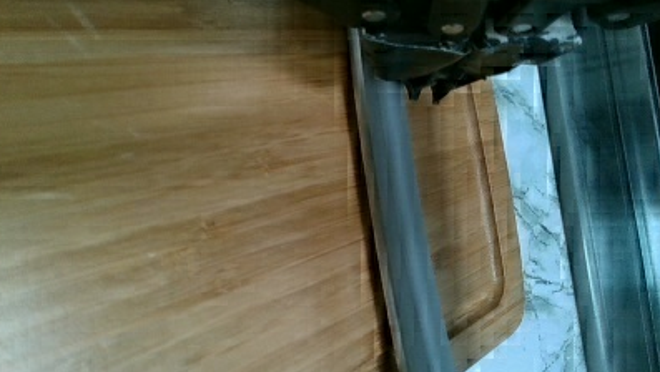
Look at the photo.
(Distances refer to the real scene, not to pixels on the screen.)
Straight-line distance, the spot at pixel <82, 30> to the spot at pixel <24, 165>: 4 cm.
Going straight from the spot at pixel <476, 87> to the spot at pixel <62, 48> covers 17 cm.
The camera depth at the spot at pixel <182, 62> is 14 cm.
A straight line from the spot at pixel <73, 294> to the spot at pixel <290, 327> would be 6 cm long.
